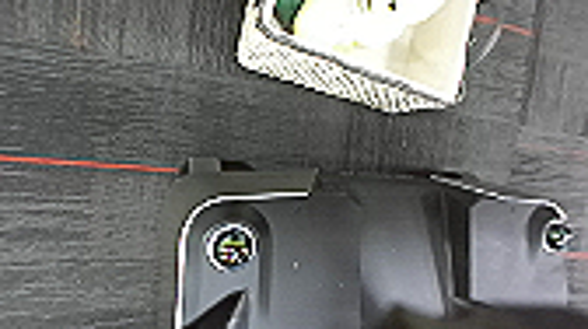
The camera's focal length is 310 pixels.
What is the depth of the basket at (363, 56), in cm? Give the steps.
True span ≈ 40.6 cm
Endpoints: (239, 56), (463, 56)
Span in the image = 463 - 239 = 224 px
Distance = focal length · true span / span in the image = 310 · 40.6 / 224 = 56.2 cm
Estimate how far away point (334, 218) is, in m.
0.41
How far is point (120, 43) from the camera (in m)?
0.53
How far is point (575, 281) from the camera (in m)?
1.07
